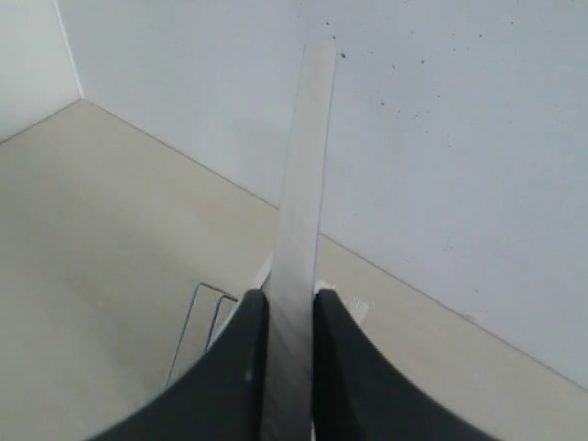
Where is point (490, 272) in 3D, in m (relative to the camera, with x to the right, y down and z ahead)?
(0.261, 0.092, 0.601)

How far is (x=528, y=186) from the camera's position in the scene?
493 millimetres

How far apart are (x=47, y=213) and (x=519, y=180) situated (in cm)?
67.3

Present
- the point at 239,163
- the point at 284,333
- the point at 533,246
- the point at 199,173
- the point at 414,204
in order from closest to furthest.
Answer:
the point at 284,333, the point at 533,246, the point at 414,204, the point at 239,163, the point at 199,173

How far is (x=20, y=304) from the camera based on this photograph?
2.018ft

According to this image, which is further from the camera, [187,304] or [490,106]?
[187,304]

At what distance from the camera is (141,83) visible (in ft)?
2.479

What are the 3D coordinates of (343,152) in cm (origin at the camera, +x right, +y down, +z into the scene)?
(6.8, -6.7, 60.4)

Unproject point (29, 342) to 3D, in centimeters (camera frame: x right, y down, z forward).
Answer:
(-33.5, 17.9, 58.3)

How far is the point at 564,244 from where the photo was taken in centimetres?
51.6

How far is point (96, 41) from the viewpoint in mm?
748

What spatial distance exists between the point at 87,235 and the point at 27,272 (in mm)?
94

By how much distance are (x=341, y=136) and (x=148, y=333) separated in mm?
366

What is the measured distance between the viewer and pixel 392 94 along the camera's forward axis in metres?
0.509

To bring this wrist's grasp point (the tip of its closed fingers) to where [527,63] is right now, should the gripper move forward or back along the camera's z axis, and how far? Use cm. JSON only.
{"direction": "forward", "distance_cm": 29.6}

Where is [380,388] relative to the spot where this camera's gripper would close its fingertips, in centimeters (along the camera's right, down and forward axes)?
(1.5, -0.2, -4.6)

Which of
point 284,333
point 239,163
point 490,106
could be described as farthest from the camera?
point 239,163

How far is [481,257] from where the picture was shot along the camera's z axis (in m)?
0.593

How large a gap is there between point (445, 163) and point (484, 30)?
0.159m

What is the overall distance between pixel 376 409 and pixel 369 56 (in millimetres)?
472

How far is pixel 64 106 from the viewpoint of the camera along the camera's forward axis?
2.906ft

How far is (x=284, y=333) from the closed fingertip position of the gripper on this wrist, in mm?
19

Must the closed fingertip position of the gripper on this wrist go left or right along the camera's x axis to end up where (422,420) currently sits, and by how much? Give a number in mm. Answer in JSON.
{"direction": "right", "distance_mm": 19}

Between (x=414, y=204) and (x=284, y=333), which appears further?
(x=414, y=204)

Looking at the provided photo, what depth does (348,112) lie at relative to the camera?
0.557m

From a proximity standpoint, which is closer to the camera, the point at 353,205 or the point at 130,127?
the point at 353,205

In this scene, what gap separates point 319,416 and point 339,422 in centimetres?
2.7
